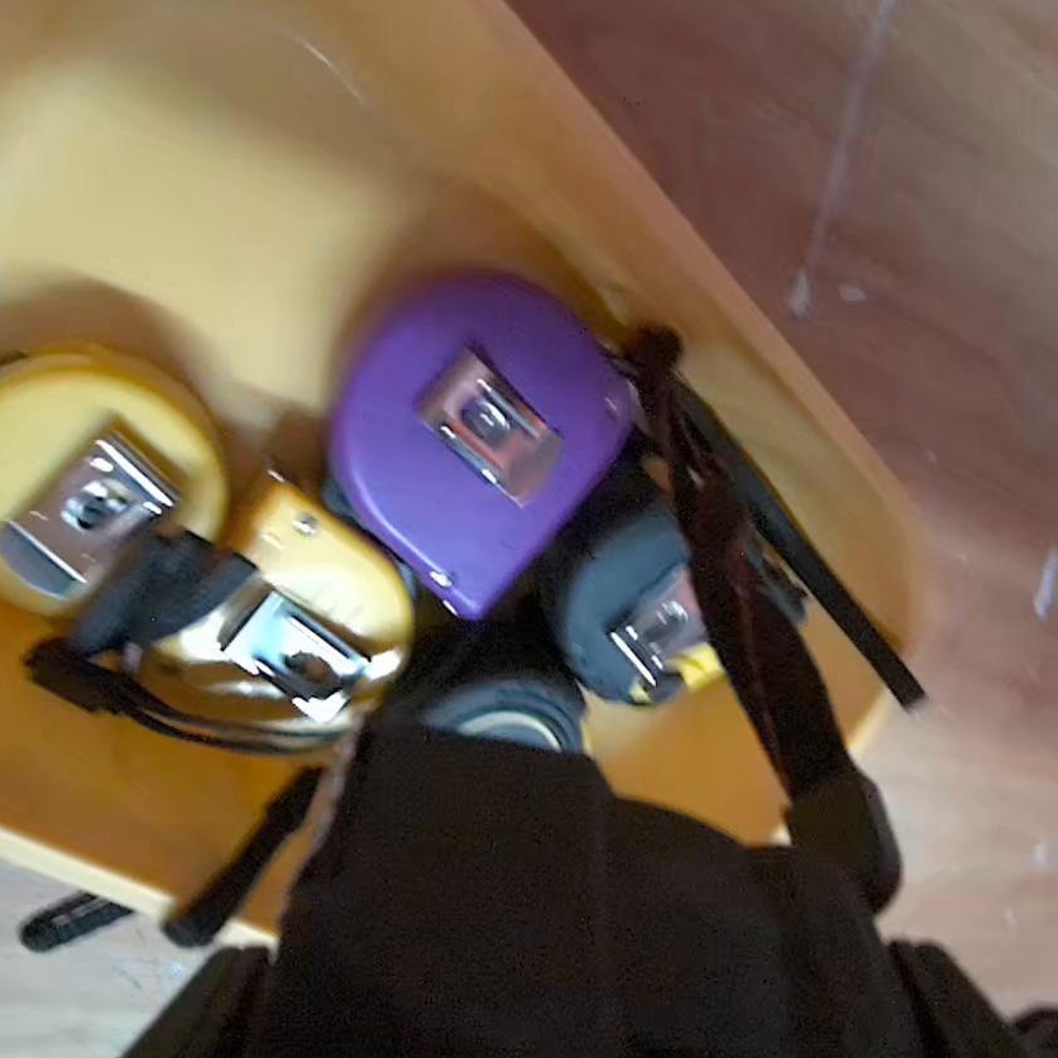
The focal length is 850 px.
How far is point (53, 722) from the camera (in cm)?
18.1
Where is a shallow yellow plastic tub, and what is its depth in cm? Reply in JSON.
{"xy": [163, 101], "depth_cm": 18.3}
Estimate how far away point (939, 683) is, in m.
0.340
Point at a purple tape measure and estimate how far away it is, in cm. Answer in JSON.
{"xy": [483, 407], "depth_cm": 19.8}
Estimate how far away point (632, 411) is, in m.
0.215
